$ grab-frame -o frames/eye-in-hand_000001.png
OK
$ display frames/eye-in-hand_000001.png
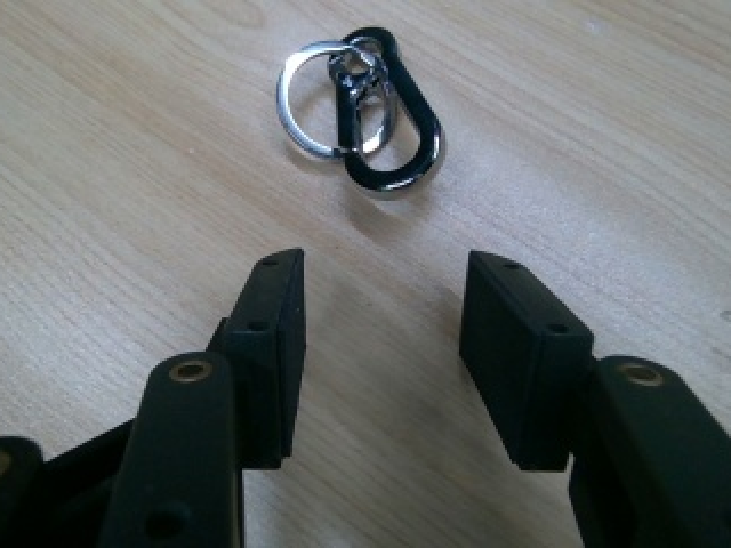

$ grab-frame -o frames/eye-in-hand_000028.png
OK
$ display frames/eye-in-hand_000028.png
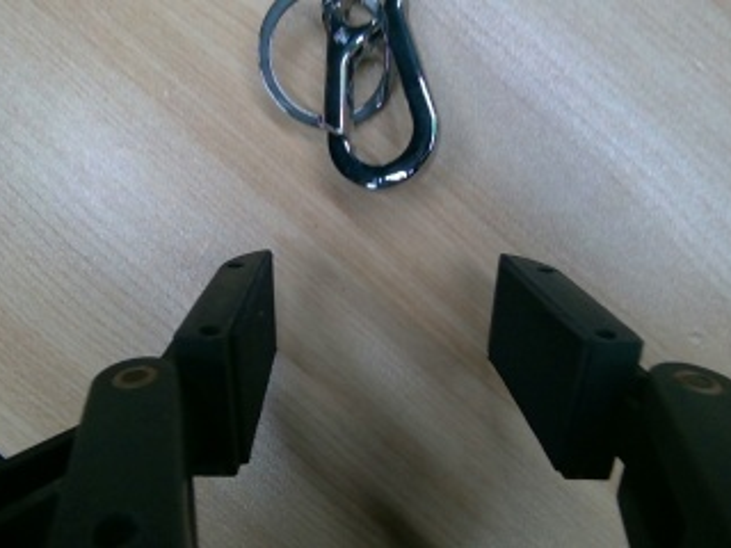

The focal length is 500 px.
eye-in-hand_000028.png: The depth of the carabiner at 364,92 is 11.0 cm.
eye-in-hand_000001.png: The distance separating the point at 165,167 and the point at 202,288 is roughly 3.4 cm.
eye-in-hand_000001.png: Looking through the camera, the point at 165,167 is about 12.3 cm away.
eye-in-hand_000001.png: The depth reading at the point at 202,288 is 11.5 cm.
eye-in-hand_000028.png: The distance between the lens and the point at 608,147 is 11.1 cm.
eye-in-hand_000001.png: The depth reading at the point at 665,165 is 12.1 cm.
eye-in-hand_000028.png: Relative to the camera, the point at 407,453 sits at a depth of 11.6 cm.
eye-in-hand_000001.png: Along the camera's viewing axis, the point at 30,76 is 13.0 cm out.
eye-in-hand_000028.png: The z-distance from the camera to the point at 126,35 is 11.0 cm.
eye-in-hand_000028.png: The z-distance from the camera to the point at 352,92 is 10.8 cm.
